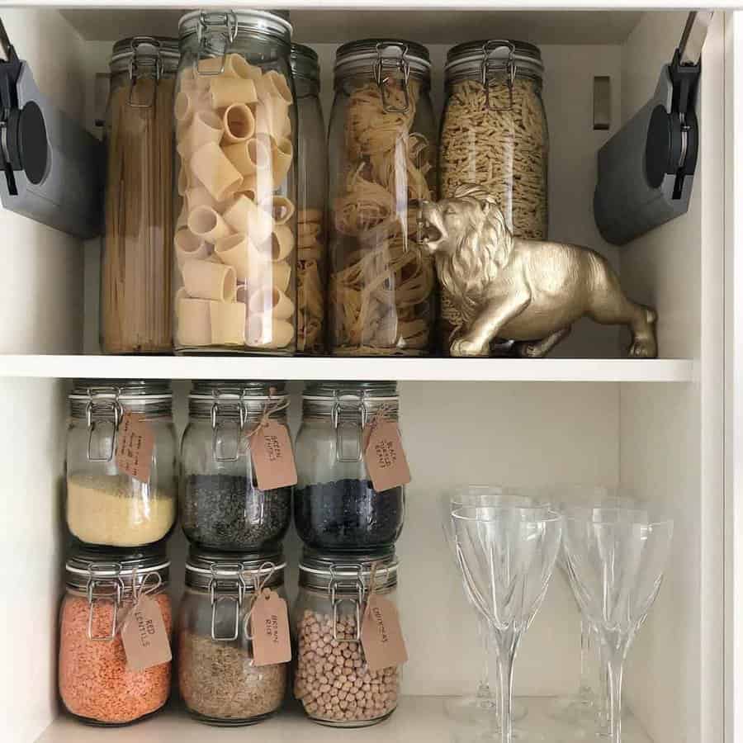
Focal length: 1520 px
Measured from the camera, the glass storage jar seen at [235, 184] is 1.26 m away.
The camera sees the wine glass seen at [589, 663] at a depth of 1.41 m.
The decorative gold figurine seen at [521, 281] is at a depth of 1.30 m.
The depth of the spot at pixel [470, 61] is 1.36 m.
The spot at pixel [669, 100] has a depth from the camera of 1.23 m.
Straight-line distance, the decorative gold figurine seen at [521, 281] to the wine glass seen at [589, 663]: 0.37 m.
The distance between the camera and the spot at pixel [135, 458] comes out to 1.34 m.
